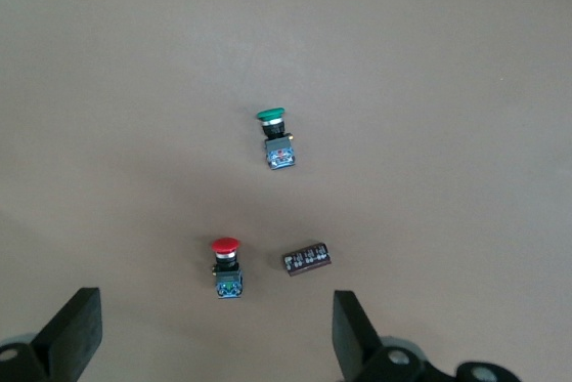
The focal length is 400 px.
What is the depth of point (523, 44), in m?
0.532
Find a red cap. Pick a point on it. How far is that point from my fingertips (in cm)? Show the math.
Where the fingertips would meet: at (221, 300), depth ≈ 16.4 cm
Red cap: at (222, 246), depth ≈ 54.1 cm
Forward = object depth - fingertip depth = 54.1 - 16.4 = 37.7 cm
Right of the fingertips ≈ -2.3 cm
Down from the fingertips ≈ 6.3 cm
Straight-line distance = sqrt(forward^2 + right^2 + down^2) = sqrt(37.7^2 + (-2.3)^2 + 6.3^2) = 38.3 cm
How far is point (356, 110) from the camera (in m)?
0.546
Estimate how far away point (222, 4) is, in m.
0.534
